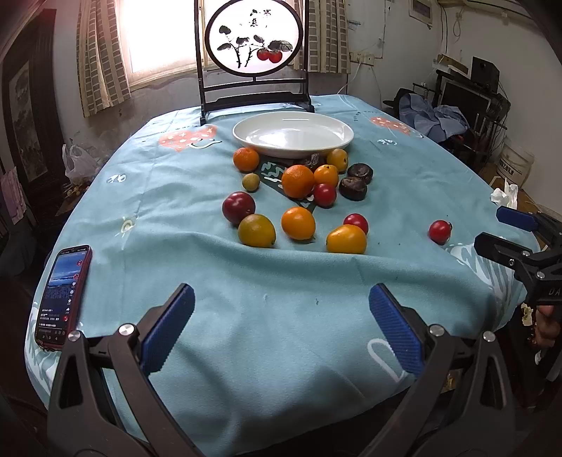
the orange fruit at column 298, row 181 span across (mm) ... 44
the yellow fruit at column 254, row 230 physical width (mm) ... 38
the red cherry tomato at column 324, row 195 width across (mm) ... 30
